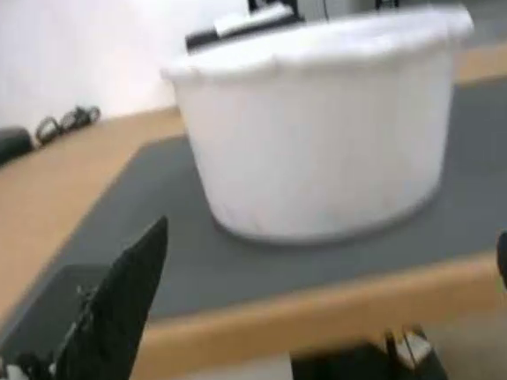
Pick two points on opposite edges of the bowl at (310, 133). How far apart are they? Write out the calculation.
True span ≈ 18.2 cm
Opposite edges: (195, 162), (452, 98)
Span in pixels = sqrt((452 - 195)^2 + (162 - 98)^2) = 265 px
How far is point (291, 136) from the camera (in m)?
0.260
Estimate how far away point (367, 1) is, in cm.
281.5
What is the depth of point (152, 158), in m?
0.539
